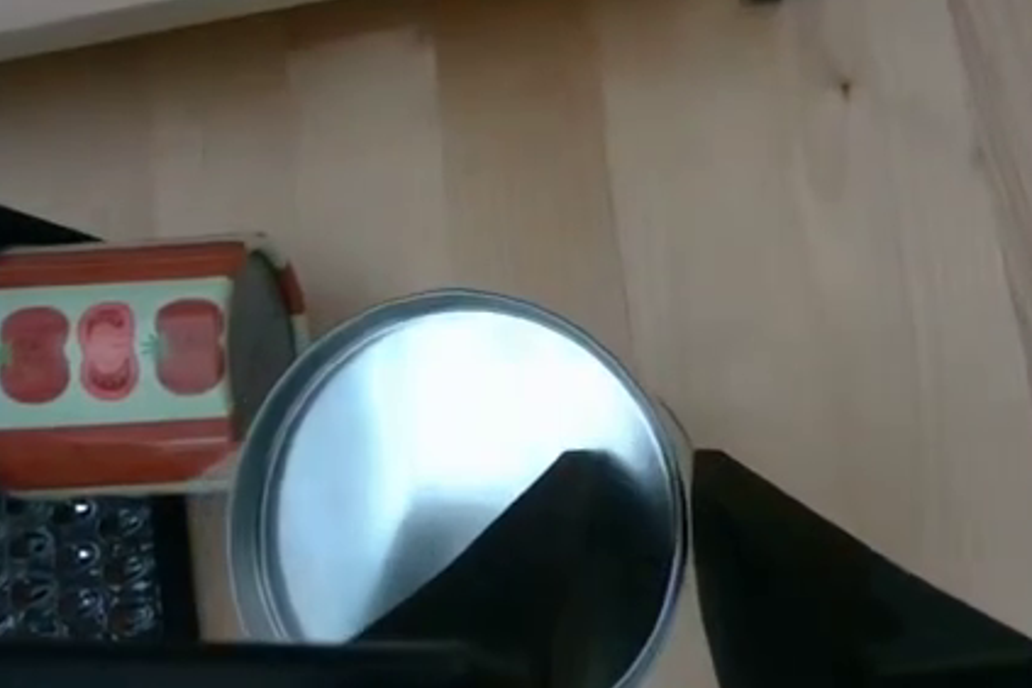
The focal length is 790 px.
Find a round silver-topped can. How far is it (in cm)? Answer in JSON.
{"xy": [430, 406], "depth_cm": 11.8}
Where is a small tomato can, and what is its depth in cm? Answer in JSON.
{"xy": [123, 342], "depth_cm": 16.4}
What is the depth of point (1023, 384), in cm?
19.1
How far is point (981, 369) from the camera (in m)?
0.19
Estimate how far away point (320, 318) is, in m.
0.23
